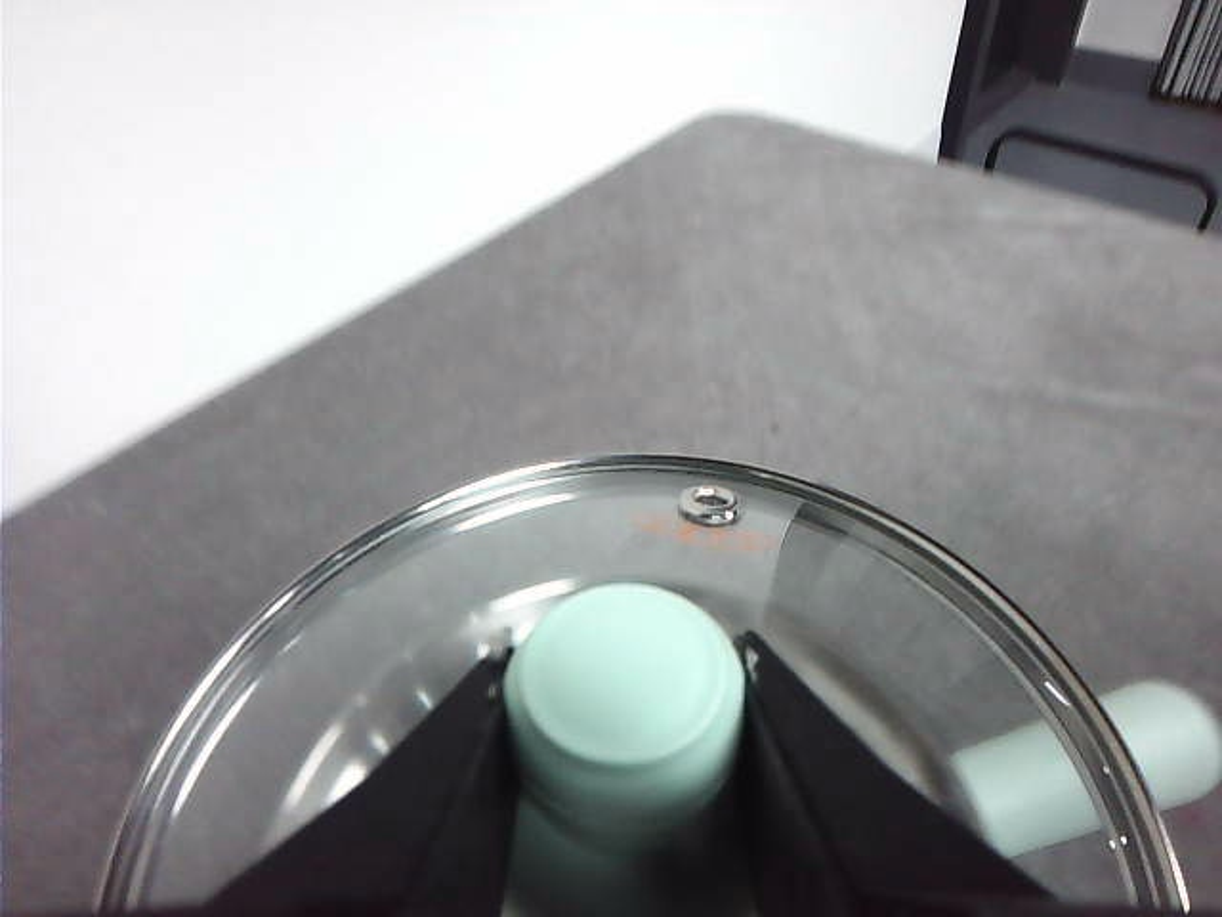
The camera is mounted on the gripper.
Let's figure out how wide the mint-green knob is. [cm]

2.6 centimeters.

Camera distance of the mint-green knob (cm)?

10.4 centimeters.

